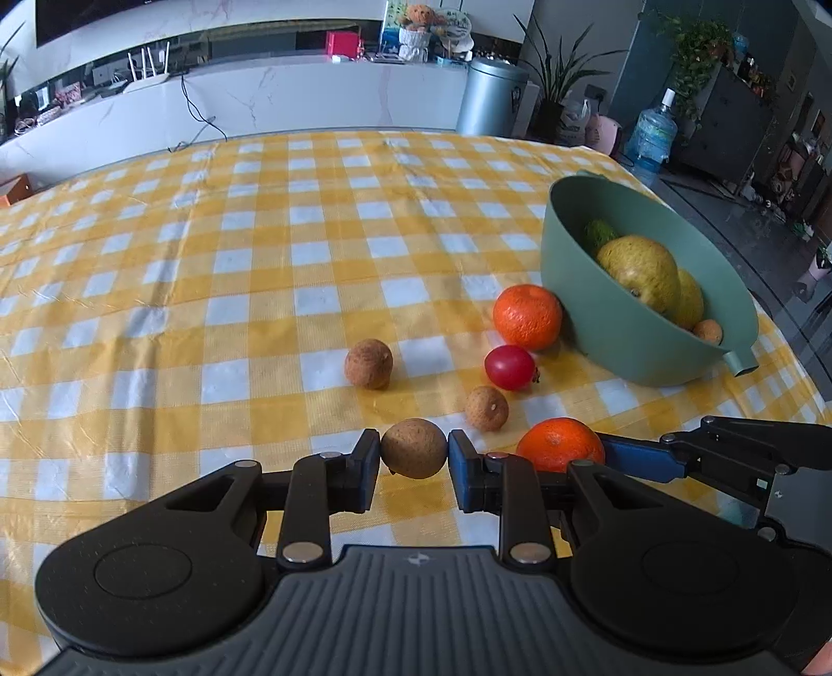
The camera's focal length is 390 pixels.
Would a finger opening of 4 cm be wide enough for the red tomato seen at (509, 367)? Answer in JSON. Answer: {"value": true}
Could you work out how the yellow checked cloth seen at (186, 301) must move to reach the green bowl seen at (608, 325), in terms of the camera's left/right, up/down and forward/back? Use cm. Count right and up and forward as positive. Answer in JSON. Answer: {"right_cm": 28, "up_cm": -2, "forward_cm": -3}
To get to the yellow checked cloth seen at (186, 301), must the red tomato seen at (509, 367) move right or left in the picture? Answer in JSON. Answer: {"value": "left"}
